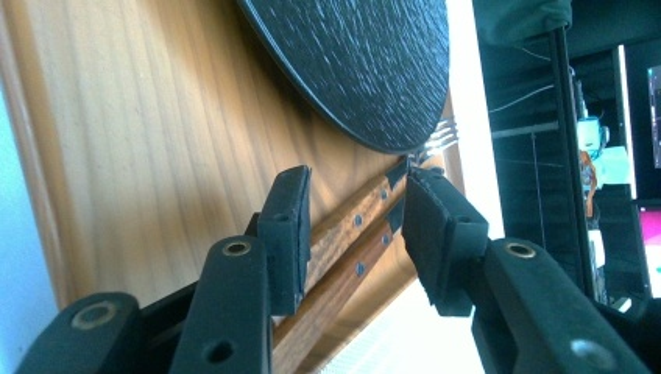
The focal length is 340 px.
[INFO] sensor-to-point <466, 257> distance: 7.5 cm.
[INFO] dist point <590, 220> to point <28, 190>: 134.2 cm.
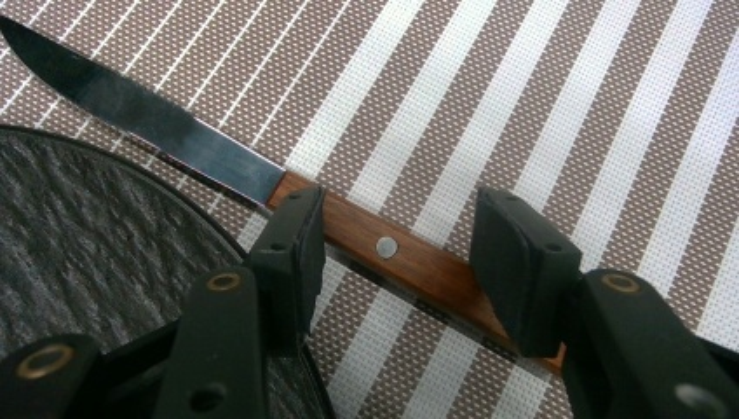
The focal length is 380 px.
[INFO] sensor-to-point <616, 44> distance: 13.5 cm.
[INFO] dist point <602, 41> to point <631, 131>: 3.5 cm.
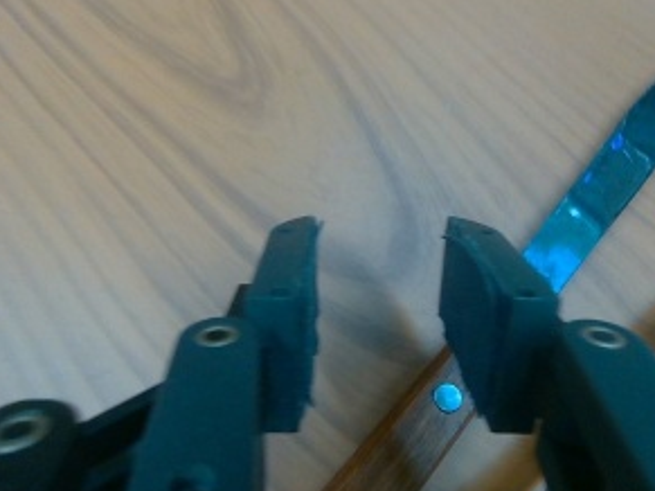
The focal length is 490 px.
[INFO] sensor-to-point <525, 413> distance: 7.5 cm.
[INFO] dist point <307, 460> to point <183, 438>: 6.4 cm.
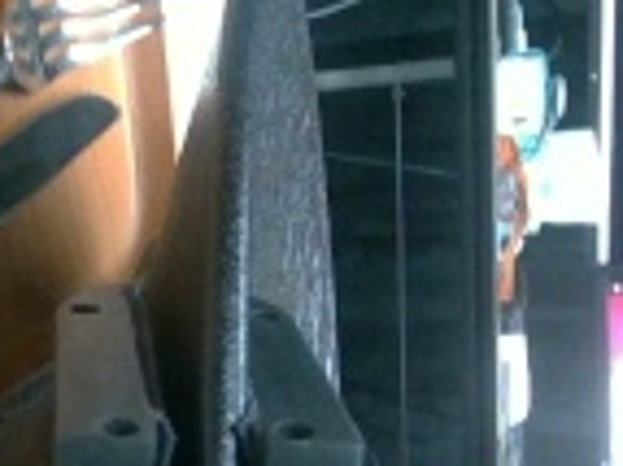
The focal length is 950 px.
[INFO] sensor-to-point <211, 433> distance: 8.3 cm.
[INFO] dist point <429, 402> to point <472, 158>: 75.8 cm.
